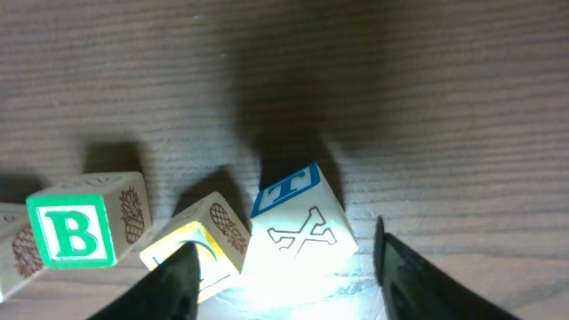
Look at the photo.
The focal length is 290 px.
gripper tip distance to the pale block at pixel [90, 212]	7.3 cm
